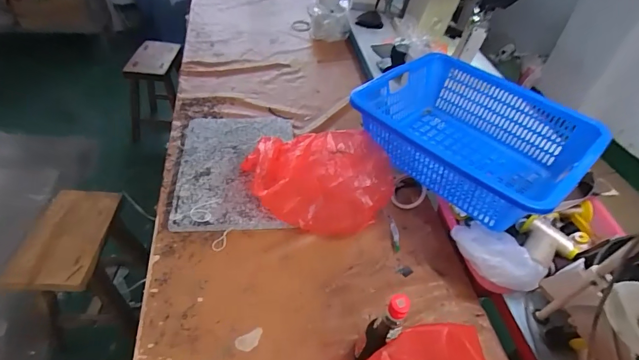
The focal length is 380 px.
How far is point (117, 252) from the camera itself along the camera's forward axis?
4.470 feet

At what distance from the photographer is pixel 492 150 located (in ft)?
3.640

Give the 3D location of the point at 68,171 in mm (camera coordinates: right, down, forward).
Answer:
(-1254, -43, 1896)

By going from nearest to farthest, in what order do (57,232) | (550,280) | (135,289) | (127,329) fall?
(550,280) → (57,232) → (127,329) → (135,289)

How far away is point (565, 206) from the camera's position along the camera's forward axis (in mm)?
948

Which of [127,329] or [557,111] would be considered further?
[127,329]

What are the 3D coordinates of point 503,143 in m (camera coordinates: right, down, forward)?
(0.533, -0.106, 1.105)

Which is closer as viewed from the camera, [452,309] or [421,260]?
[452,309]

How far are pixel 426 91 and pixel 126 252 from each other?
1182 millimetres

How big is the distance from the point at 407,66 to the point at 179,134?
68.6 cm

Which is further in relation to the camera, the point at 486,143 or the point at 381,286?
the point at 486,143

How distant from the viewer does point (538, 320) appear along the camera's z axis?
2.467ft

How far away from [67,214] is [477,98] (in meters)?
1.284

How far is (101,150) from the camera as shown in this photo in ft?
6.504

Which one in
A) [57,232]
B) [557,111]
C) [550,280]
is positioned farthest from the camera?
[57,232]

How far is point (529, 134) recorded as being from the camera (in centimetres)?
105.4

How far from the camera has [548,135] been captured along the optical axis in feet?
3.348

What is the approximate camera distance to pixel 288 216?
87.4cm

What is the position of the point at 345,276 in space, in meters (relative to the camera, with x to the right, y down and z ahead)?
(0.057, 0.211, 0.826)

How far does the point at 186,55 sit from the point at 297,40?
1.537 feet

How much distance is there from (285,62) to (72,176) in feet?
4.079

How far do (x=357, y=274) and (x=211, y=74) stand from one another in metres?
0.916

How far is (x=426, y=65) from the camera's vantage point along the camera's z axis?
1.152m
